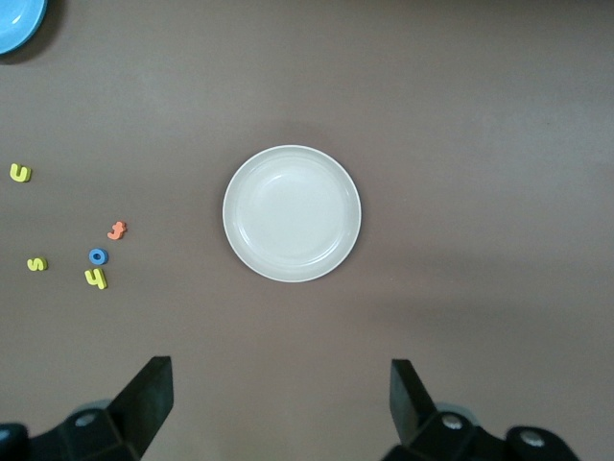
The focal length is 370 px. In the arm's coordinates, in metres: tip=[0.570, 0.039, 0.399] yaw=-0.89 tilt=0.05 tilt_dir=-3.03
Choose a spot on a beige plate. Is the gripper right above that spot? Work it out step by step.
Beige plate: pixel (293, 214)
Spot straight below the gripper: (307, 228)
Offset right in the picture: about -0.021 m
Offset up in the picture: about 0.022 m
Picture right, in the arm's axes = (cos(yaw), sin(yaw)) = (cos(-0.89), sin(-0.89)) = (0.629, -0.777)
Picture up, in the arm's axes = (-sin(yaw), cos(yaw)) = (0.777, 0.629)
Move = offset right * picture right + offset up * picture up = -0.021 * (0.629, -0.777) + 0.022 * (0.777, 0.629) = (0.004, 0.030) m
New position = tip + move = (0.570, 0.039) + (0.004, 0.030) = (0.574, 0.069) m
Length of the move = sqrt(0.004^2 + 0.030^2) = 0.030 m
Lined up (within 0.02 m)? 0.030 >= 0.02, so no
